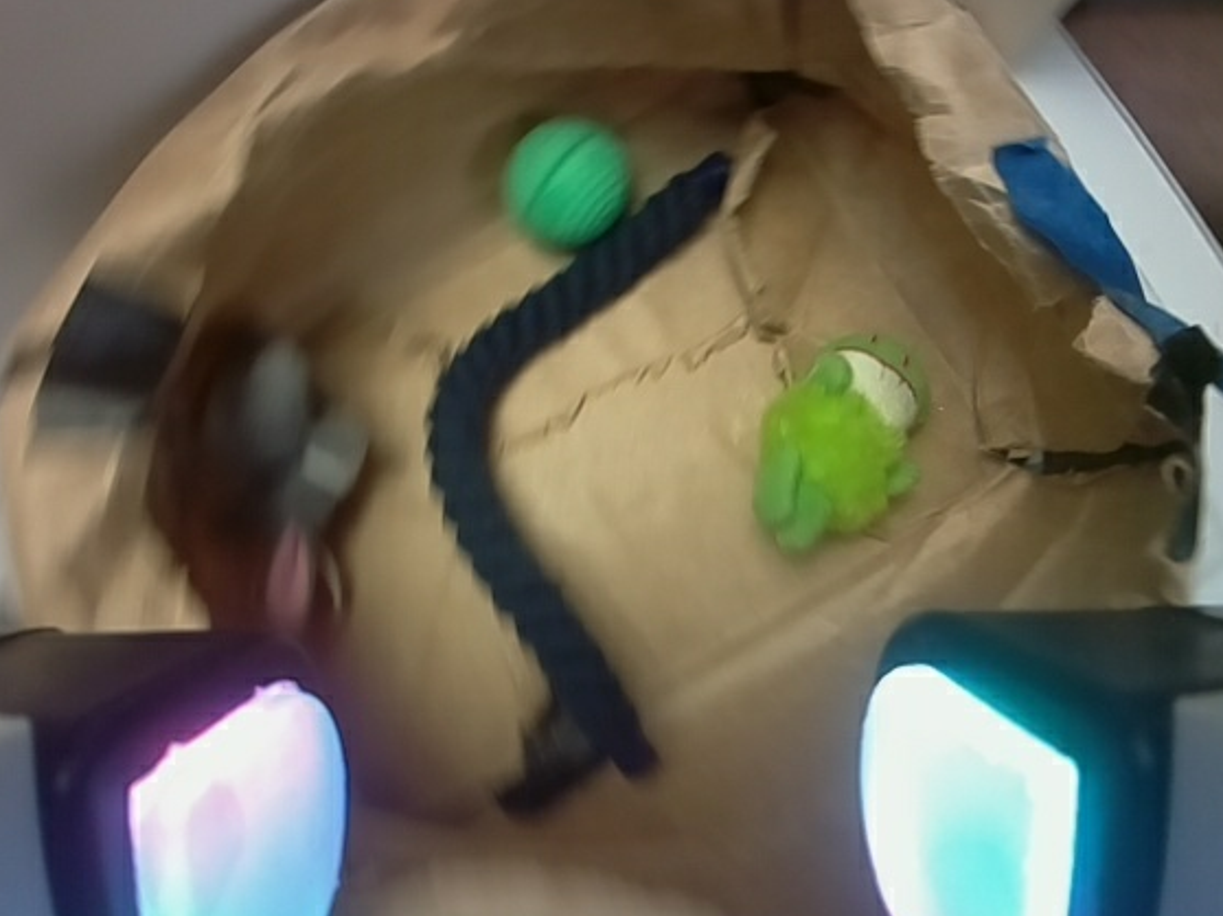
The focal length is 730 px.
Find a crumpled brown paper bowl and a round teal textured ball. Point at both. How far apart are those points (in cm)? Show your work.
Crumpled brown paper bowl: at (351, 174), depth ≈ 23.0 cm
Round teal textured ball: at (568, 182), depth ≈ 23.1 cm
Difference in the image plane ≈ 7.0 cm
Depth difference = 23.1 − 23.0 = 0.1 cm
Total distance = √(difference in the image plane² + depth difference²) = √(7.0² + 0.1²) = 7.0 cm
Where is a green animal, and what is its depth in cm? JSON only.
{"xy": [838, 448], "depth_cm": 20.6}
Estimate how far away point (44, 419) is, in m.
0.148
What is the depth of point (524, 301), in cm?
24.8
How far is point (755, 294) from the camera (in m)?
0.244
